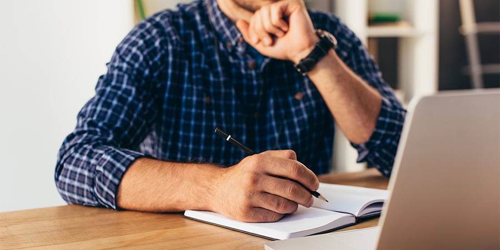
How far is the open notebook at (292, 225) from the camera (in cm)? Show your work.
Edge pixels: (211, 224), (385, 190)
Physical span ≈ 28.8 cm
Span in the image = √((385 − 211)² + (224 − 190)²) = 177 px
Focal length ≈ 490 px
Depth = focal length × physical span / span in the image = 490 × 28.8 / 177 = 79.7 cm
